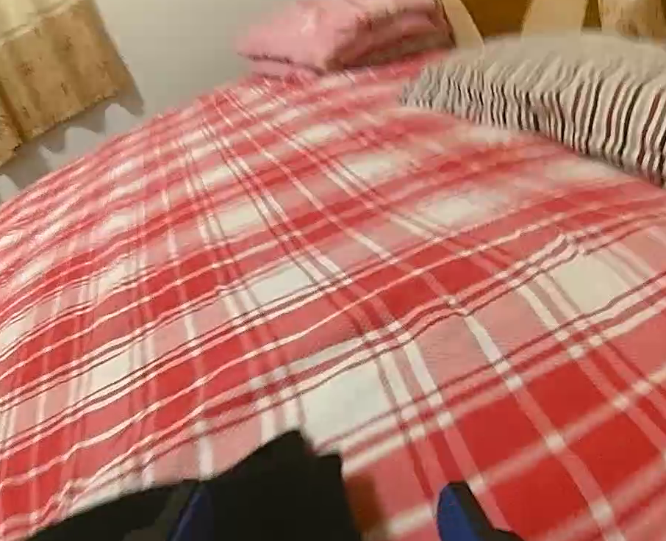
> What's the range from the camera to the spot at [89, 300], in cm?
I'd estimate 44.8 cm.
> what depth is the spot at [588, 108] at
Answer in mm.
Approximately 412 mm.
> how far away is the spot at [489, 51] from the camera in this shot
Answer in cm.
Roughly 58.9 cm.
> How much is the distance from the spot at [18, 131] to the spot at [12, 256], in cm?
About 153.3 cm, straight-line.
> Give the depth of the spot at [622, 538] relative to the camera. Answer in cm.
It's 12.9 cm away.
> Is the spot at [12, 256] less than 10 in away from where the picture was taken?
No.
